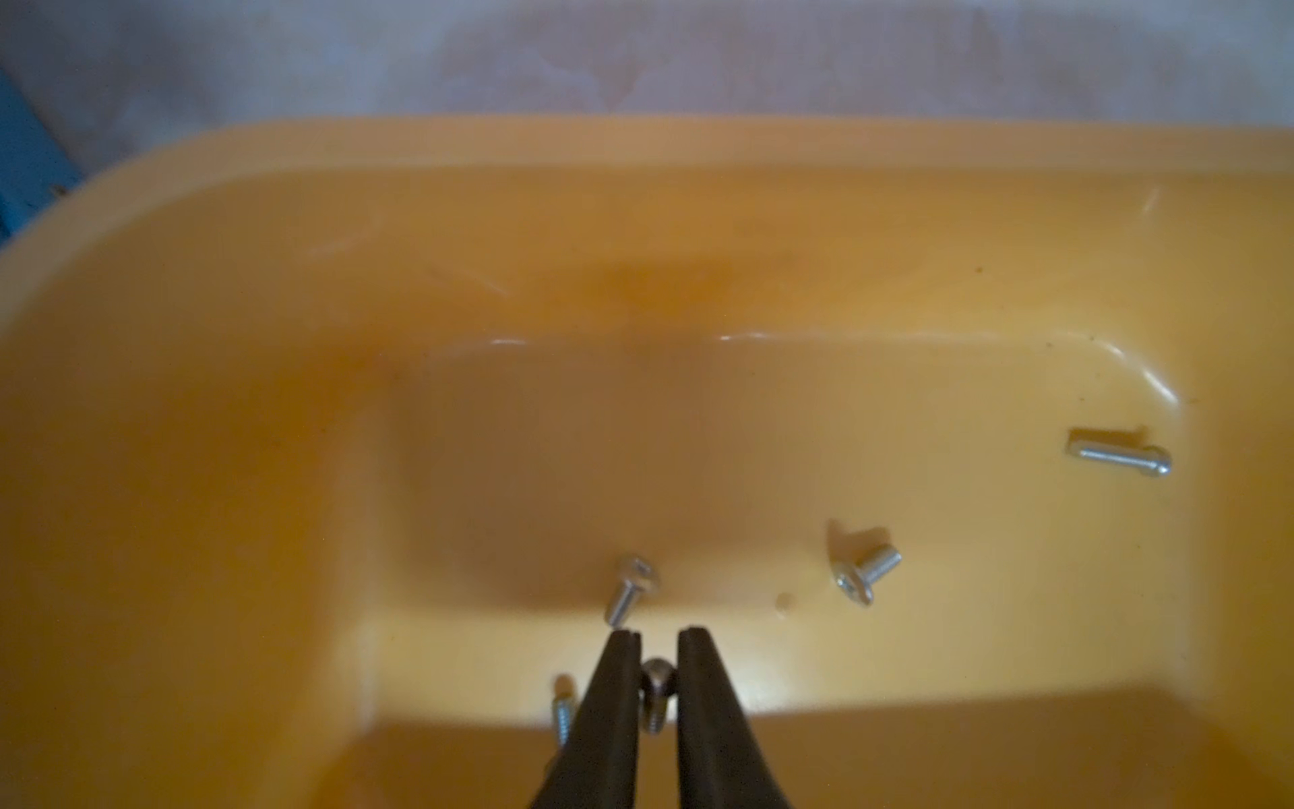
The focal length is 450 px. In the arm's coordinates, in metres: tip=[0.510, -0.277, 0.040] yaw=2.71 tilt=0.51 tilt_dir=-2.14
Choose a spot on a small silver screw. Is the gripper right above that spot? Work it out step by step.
Small silver screw: pixel (856, 577)
Where the gripper would land: (654, 656)
Error right in the image ≈ 0.054 m
Error up in the image ≈ 0.008 m
Image right, in the arm's axes = (cos(yaw), sin(yaw)) = (cos(2.71), sin(2.71)) = (-0.908, 0.418)
Image up, in the arm's axes = (-sin(yaw), cos(yaw)) = (-0.418, -0.908)
Move = error right * image right + error up * image up = 0.054 * (-0.908, 0.418) + 0.008 * (-0.418, -0.908) = (-0.052, 0.015) m
Target = tip + move = (0.510, -0.277) + (-0.052, 0.015) = (0.458, -0.262) m
Length of the move = sqrt((-0.052)^2 + 0.015^2) = 0.054 m
Lined up (within 0.02 m)? 0.054 >= 0.02, so no
